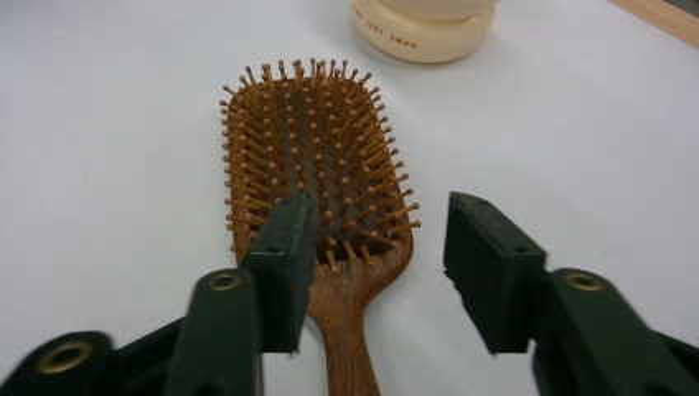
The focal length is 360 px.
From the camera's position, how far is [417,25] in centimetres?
22.4

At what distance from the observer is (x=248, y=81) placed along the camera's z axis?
230mm

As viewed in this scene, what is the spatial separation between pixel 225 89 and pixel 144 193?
7.9cm

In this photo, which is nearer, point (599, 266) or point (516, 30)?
point (599, 266)

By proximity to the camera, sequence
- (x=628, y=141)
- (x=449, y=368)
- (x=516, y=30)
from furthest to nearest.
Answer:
1. (x=516, y=30)
2. (x=628, y=141)
3. (x=449, y=368)

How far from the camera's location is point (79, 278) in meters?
0.163

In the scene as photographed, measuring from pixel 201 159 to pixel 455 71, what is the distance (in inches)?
7.03

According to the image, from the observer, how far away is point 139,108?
0.214 metres

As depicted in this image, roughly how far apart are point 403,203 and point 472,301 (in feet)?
0.324

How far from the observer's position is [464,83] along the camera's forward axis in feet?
0.809

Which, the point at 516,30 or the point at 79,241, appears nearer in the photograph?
the point at 79,241

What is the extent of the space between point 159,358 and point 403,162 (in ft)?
0.518

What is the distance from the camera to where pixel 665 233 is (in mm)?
198

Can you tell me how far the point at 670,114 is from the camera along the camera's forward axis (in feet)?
0.808

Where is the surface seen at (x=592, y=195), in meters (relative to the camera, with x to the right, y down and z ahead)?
(0.142, -0.001, 0.208)

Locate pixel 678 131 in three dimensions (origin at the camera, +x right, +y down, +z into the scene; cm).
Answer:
(22.1, -4.4, 23.9)

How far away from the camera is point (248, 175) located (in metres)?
0.182
